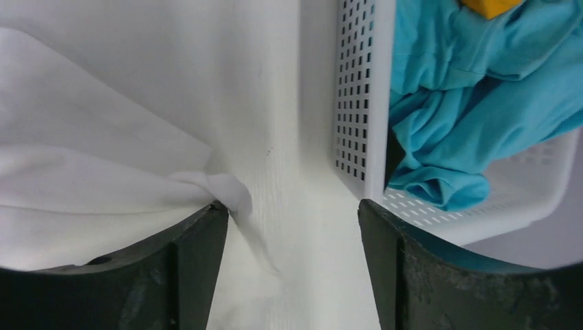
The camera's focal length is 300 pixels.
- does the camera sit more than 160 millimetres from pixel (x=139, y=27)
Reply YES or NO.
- YES
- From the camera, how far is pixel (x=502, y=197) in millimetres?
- roughly 303 millimetres
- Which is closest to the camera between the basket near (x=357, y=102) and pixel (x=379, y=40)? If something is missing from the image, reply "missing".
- pixel (x=379, y=40)
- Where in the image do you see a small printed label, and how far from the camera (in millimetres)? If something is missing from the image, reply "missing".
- missing
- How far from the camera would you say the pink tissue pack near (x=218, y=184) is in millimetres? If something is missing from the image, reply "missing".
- missing
